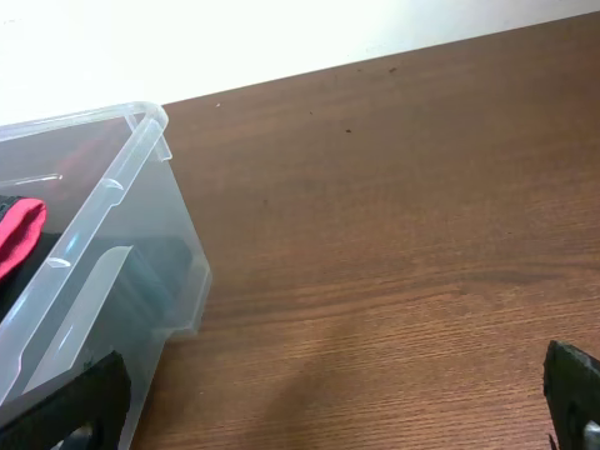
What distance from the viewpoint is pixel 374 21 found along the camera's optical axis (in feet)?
1.787

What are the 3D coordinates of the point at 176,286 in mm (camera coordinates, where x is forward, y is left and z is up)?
(280, 83, -42)

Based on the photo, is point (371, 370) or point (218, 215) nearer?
point (371, 370)

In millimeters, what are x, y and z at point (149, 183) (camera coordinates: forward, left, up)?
(235, 85, 24)

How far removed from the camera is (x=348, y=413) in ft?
0.744

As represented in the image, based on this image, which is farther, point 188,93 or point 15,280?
point 188,93

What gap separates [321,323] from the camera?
27.4 cm

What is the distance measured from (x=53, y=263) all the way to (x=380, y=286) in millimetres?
198

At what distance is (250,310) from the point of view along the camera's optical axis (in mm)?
295

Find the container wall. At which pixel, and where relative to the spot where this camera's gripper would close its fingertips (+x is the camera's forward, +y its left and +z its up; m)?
[111,225], offset (0.109, 0.097, 0.034)

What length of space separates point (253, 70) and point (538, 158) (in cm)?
40.0

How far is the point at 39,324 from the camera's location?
0.487ft

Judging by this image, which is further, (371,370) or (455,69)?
(455,69)

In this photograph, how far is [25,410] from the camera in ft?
0.220

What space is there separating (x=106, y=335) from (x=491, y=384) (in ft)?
0.689

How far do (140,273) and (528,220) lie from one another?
0.272m

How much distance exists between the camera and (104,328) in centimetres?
21.4

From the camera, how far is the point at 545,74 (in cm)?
44.2
